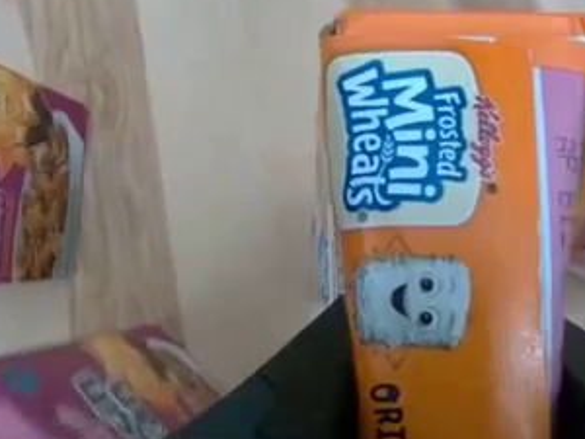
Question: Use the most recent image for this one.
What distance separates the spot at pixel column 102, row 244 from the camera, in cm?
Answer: 26.9 centimeters.

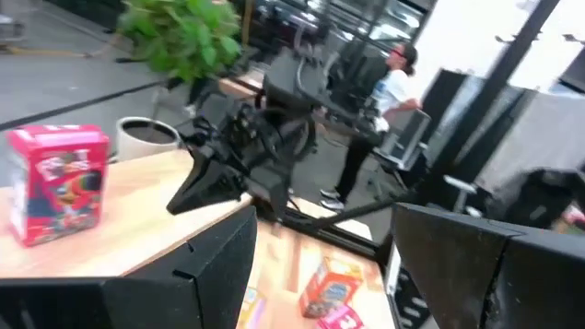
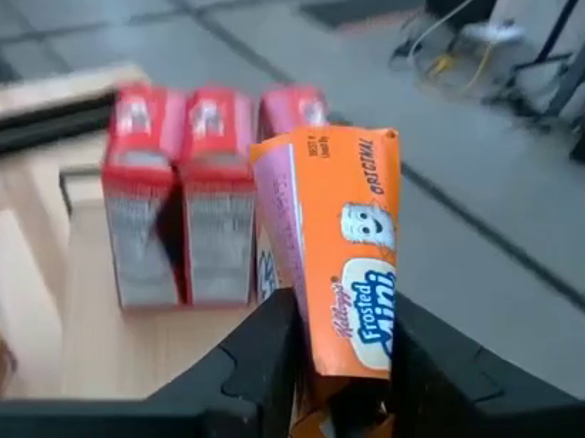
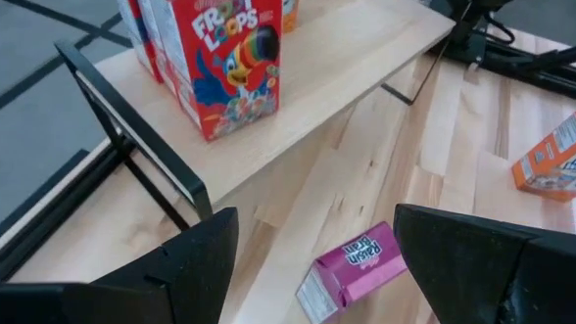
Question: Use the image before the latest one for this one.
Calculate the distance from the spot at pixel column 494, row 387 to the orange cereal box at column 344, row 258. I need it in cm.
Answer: 3.9 centimeters.

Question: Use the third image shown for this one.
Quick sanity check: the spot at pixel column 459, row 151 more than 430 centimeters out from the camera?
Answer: No.

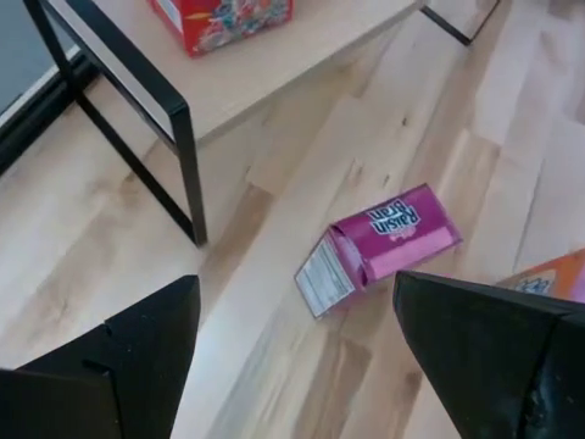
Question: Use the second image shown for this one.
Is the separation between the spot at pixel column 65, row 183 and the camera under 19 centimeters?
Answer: No.

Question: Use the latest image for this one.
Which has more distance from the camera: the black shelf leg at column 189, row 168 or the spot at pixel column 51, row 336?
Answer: The spot at pixel column 51, row 336.

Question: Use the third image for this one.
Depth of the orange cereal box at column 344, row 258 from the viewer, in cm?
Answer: 9.3 centimeters.

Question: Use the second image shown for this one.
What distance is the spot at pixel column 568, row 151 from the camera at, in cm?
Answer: 246.0 centimeters.

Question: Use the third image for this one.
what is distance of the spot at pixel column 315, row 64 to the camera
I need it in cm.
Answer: 287.9 centimeters.

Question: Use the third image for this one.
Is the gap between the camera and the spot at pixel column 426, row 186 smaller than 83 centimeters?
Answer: No.

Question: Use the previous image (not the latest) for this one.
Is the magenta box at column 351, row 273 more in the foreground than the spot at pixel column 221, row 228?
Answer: No.

